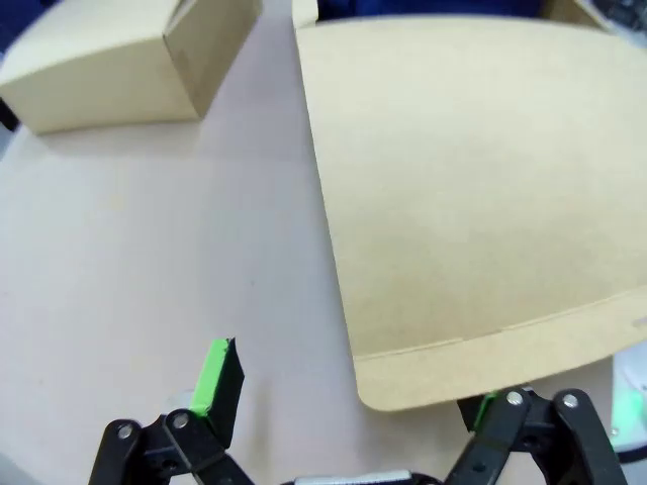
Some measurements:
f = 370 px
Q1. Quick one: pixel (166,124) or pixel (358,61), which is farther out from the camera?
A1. Pixel (166,124)

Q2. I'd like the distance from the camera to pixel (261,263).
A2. Approximately 22.1 centimetres

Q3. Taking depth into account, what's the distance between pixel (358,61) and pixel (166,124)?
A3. Approximately 19.0 centimetres

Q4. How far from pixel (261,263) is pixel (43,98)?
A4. Approximately 27.7 centimetres

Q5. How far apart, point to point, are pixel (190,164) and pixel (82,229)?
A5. Approximately 10.3 centimetres

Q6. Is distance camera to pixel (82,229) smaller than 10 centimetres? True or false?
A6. False

